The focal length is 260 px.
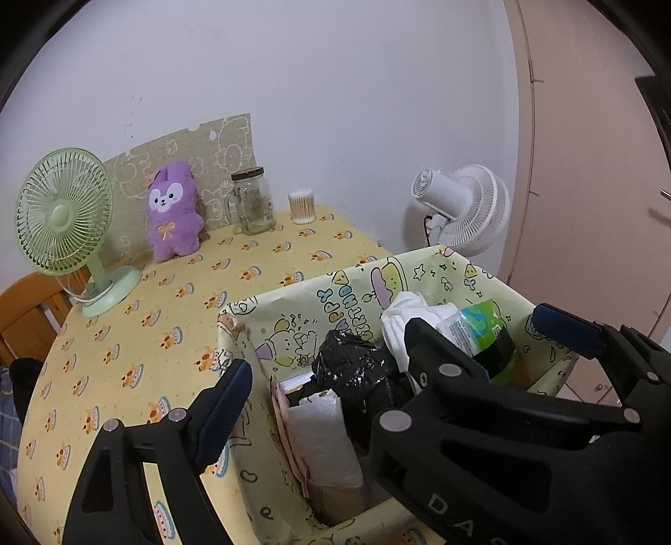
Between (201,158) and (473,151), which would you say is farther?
(473,151)

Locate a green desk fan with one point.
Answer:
(67,226)

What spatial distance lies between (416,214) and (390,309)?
29.72 inches

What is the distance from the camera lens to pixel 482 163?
0.801 meters

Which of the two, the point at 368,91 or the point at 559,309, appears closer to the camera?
the point at 559,309

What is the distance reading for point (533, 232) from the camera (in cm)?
86.5

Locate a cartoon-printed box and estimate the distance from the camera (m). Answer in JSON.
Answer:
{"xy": [318, 293], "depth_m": 0.183}

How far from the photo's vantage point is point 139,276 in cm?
43.5

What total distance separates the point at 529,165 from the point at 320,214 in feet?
3.012

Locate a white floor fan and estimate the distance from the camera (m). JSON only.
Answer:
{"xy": [461, 209], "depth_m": 0.624}

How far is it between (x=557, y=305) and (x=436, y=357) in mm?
1182

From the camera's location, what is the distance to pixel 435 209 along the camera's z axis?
2.101 ft

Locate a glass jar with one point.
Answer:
[251,201]

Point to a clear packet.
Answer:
(323, 439)

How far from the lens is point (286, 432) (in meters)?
0.137

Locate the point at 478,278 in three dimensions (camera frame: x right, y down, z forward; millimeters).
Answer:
(109, -11, 180)

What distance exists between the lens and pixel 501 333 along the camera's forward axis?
145 mm

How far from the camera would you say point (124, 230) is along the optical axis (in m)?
0.486

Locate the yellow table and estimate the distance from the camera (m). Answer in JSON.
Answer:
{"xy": [139, 335], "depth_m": 0.290}

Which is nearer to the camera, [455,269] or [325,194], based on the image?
[455,269]

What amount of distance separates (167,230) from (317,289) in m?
0.459

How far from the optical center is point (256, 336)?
179 millimetres

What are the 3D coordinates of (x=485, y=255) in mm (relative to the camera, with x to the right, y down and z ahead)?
(688, -176, 1060)
